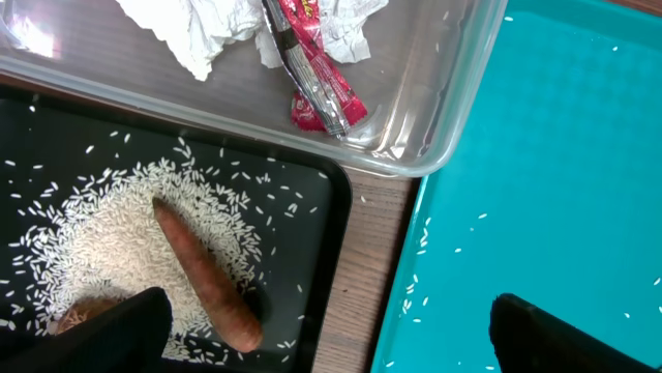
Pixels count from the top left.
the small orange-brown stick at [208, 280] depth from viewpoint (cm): 23.0
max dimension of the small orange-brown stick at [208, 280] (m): 0.124
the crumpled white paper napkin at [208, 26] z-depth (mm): 192
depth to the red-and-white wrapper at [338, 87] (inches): 8.5
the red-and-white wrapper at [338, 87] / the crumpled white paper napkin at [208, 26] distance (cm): 8.4
